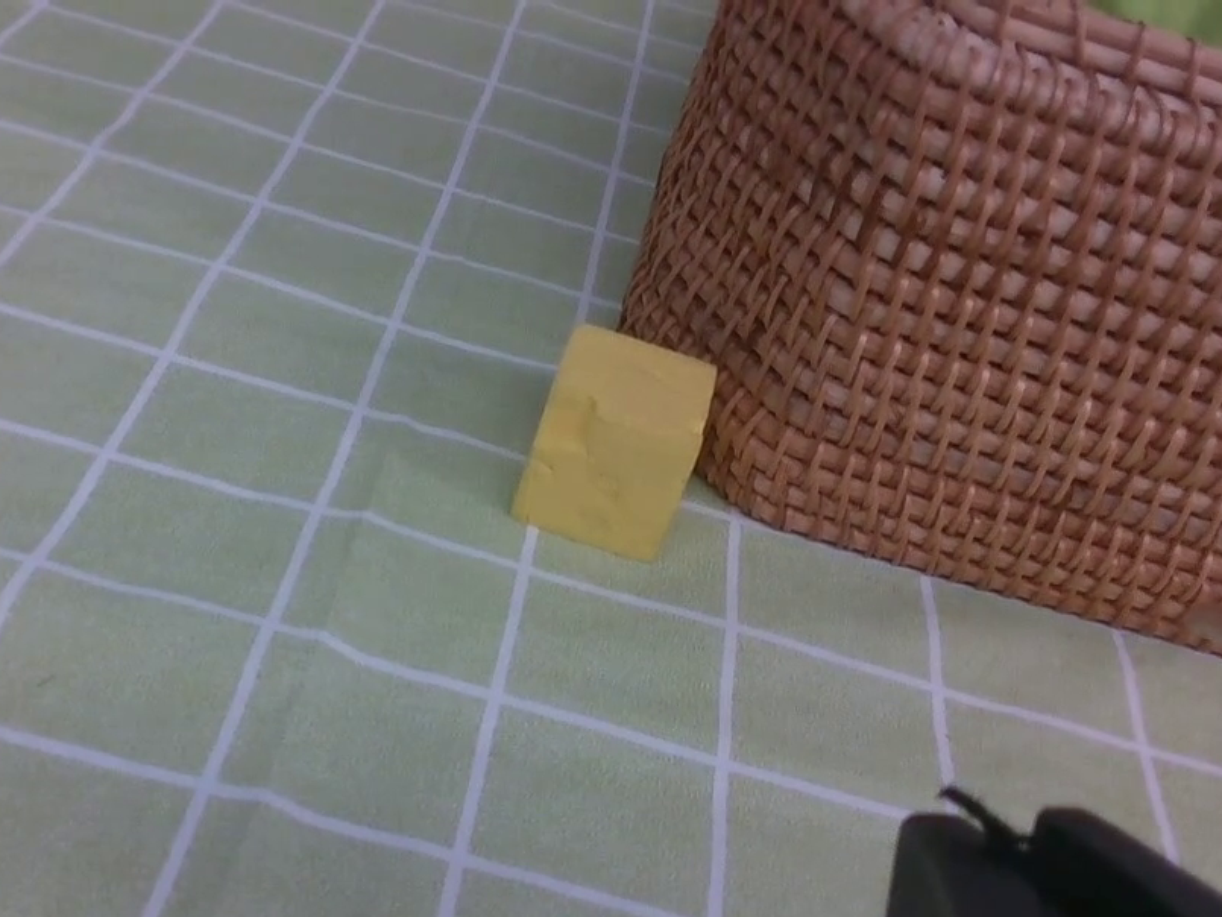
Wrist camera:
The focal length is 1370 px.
**Which side of the image centre is crowded by the basket @ (1025, 304), left or right?**
Right

**For the quickest grab of the basket @ (1025, 304), should the gripper parked at the left or right edge of the picture be used?**
Right

